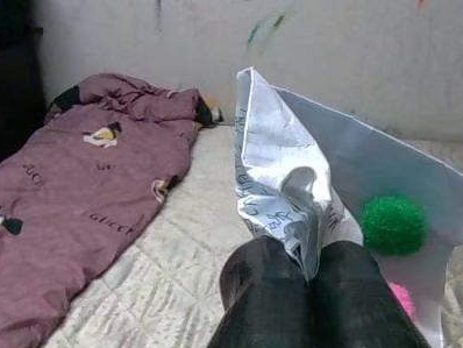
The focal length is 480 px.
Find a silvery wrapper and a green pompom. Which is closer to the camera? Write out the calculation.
Silvery wrapper: at (308, 161), depth ≈ 10.2 cm
Green pompom: at (394, 224), depth ≈ 13.6 cm
Comparison: 10.2 < 13.6
Closer: silvery wrapper
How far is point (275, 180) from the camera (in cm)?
9.8
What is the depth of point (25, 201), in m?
0.925
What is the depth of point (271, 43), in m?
1.308
